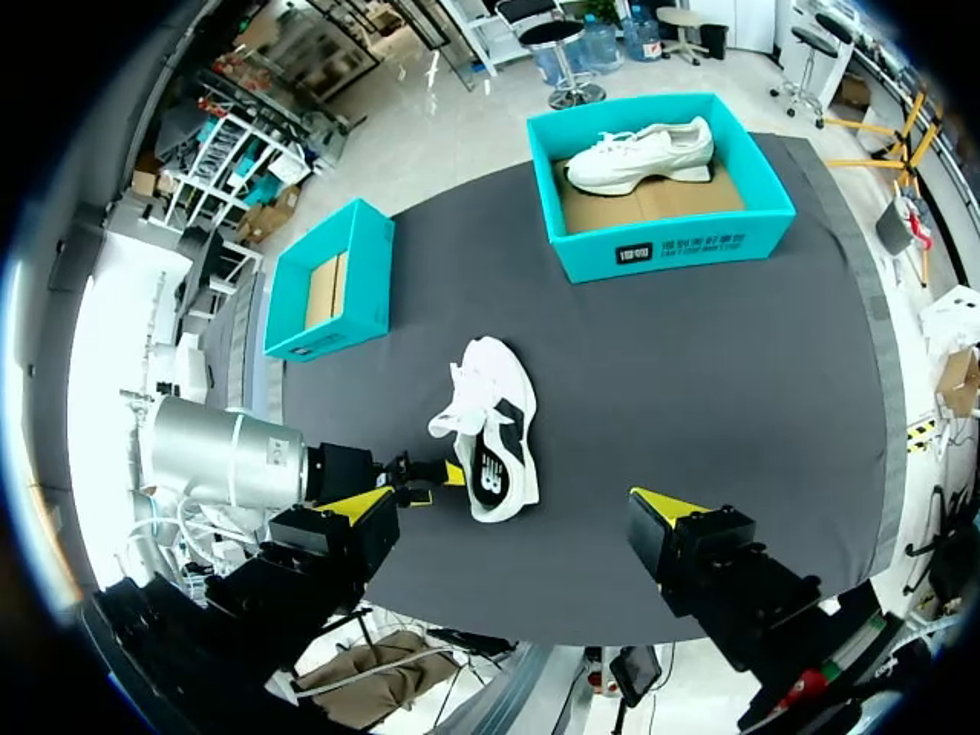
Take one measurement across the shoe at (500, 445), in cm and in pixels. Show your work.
Real span: about 24.9 cm
Edges: (458, 365), (530, 502)
Span in pixels = sqrt((530 - 458)^2 + (502 - 365)^2) = 155 px
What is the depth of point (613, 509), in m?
0.456
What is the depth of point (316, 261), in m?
0.774
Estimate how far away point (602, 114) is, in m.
0.422
